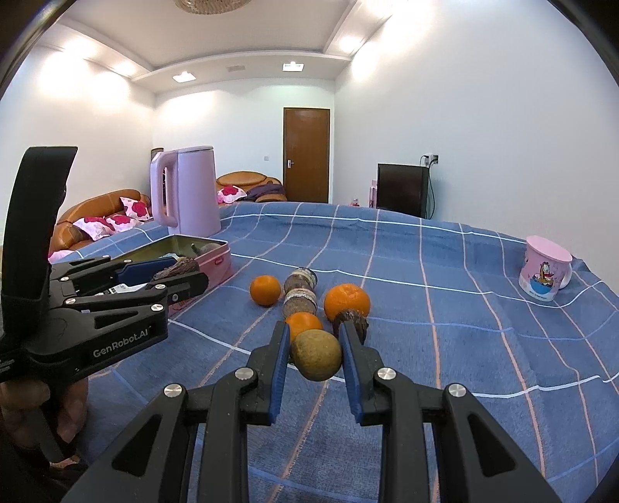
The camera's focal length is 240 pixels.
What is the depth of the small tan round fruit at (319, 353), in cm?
10.8
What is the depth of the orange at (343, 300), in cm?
23.0
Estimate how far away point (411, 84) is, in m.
1.487
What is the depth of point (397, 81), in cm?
168.5
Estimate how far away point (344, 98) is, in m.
3.205
